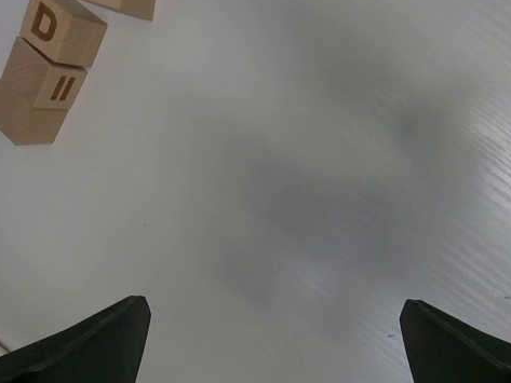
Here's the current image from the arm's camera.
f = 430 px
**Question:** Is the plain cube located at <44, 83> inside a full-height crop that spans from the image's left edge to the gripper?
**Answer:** Yes

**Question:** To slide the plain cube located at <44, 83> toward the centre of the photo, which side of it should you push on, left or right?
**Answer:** Left

